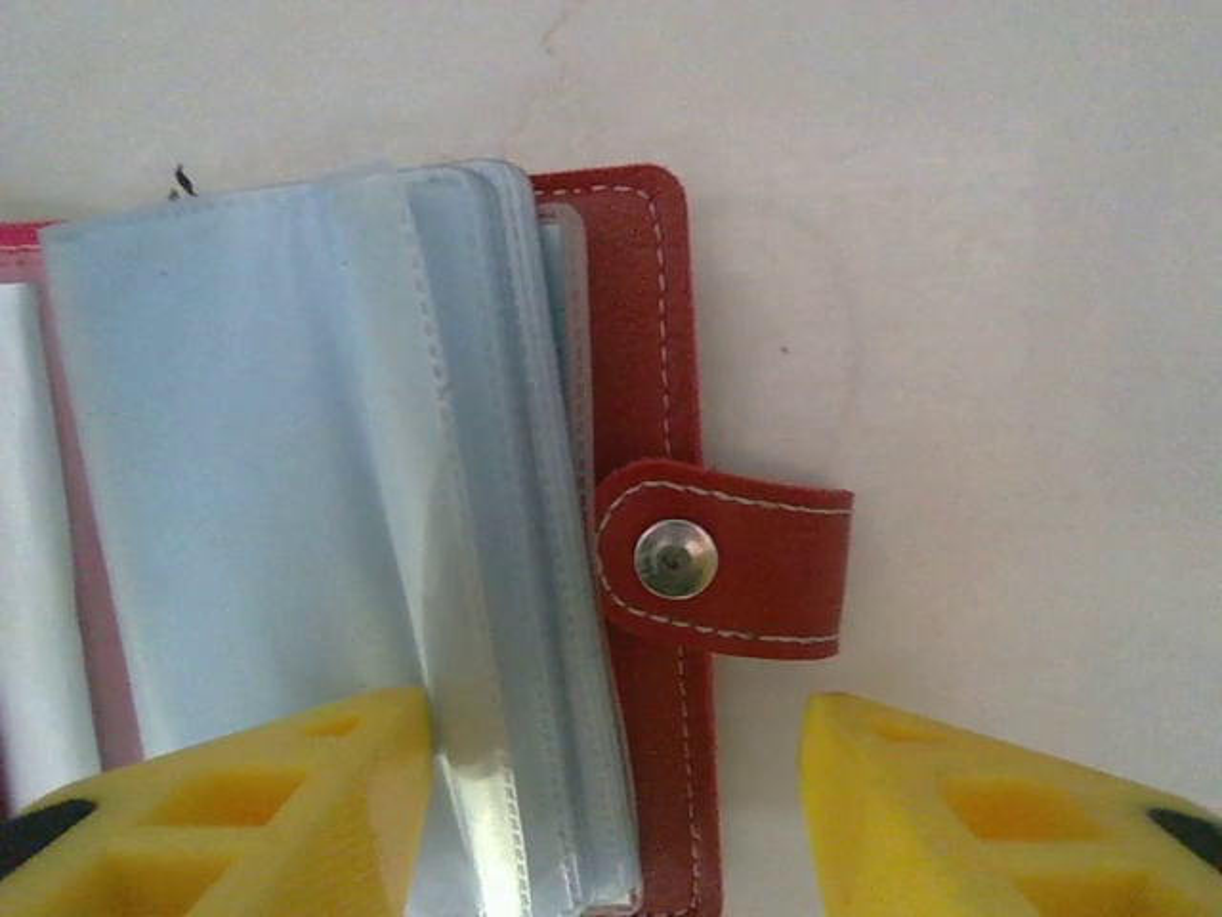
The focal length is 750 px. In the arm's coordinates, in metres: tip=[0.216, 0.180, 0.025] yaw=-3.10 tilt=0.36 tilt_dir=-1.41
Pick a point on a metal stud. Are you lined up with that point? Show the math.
Metal stud: pixel (676, 560)
Going straight down, the gripper lands at: (618, 726)
Offset right in the image ≈ 0.007 m
Offset up in the image ≈ 0.022 m
Image right, in the arm's axes = (cos(yaw), sin(yaw)) = (cos(-3.10), sin(-3.10)) = (-0.999, -0.042)
Image up, in the arm's axes = (-sin(yaw), cos(yaw)) = (0.042, -0.999)
Move = offset right × image right + offset up × image up = 0.007 × (-0.999, -0.042) + 0.022 × (0.042, -0.999) = (-0.006, -0.022) m
Target = tip + move = (0.216, 0.180) + (-0.006, -0.022) = (0.210, 0.158) m
Length of the move = √((-0.006)² + (-0.022)²) = 0.023 m
Lined up (within 0.02 m)? 0.023 ≥ 0.02, so no
